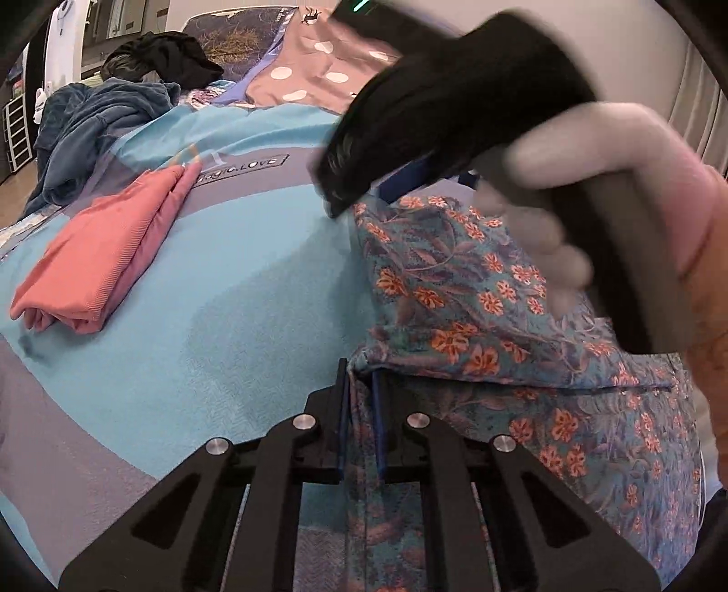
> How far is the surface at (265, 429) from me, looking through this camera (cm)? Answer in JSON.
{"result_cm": 9.8}
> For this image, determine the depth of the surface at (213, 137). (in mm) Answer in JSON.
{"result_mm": 407}
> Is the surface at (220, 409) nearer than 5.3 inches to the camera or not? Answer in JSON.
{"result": true}
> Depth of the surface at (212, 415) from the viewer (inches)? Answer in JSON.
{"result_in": 3.9}
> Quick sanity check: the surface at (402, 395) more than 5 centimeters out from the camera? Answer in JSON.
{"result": true}
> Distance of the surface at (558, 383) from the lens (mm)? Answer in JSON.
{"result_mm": 122}
